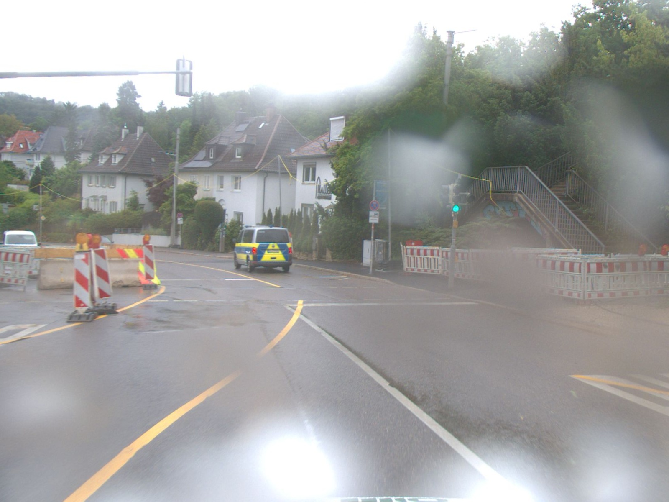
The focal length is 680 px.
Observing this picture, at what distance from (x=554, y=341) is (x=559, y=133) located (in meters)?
19.7

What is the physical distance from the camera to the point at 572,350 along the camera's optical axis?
1006 centimetres

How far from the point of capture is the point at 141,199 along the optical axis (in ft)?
261

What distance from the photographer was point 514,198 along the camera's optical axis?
83.8ft

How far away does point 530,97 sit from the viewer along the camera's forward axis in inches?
1118

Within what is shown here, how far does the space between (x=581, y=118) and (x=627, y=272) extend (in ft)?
44.7

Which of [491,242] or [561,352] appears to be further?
[491,242]

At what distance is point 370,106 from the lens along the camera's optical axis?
2965cm

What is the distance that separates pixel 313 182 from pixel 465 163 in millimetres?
16154

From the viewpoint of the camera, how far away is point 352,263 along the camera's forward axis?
34817 millimetres

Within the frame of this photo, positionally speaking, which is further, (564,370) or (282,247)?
(282,247)

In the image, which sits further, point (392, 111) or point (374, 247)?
point (374, 247)

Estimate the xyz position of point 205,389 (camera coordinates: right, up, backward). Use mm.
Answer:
(-1354, -1384, -7147)

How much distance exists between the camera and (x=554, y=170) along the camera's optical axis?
28599mm

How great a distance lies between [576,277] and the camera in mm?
18728

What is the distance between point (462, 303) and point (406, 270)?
9646 millimetres

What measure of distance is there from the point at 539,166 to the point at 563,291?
12.5 m

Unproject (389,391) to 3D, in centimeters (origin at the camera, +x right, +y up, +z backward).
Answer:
(59, -142, -713)

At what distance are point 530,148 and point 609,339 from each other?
18.5m

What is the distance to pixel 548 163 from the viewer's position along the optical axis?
2845 cm

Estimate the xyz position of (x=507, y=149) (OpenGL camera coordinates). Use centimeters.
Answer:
(757, 426, -2927)

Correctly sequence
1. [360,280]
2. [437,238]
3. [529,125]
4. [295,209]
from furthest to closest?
[295,209] > [529,125] > [437,238] > [360,280]

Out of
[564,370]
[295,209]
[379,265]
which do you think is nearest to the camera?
[564,370]
